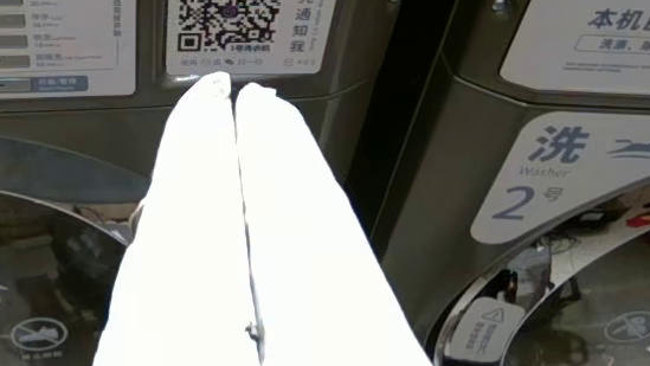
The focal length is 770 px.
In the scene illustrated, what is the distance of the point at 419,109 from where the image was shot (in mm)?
610

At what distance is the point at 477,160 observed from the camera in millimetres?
607

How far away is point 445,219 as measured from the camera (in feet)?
2.17

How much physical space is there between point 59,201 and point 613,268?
502mm

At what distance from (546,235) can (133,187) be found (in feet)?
1.14

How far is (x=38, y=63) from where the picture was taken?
442 millimetres

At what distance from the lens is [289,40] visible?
0.48 m

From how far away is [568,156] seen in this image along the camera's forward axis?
23.85 inches

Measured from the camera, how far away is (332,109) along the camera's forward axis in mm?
545

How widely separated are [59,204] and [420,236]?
0.993ft

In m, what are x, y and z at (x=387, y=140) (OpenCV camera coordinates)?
(0.047, -0.035, 0.651)

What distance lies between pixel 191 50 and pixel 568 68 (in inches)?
9.61

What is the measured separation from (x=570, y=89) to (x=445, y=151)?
9.8 centimetres

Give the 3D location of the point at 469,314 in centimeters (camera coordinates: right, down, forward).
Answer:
(12.8, 12.1, 76.6)

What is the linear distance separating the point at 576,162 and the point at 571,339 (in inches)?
12.01

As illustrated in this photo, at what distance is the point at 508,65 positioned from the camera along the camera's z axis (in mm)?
542

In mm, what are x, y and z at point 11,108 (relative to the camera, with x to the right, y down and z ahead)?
(-196, -47, 462)

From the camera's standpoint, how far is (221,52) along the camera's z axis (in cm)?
48.1
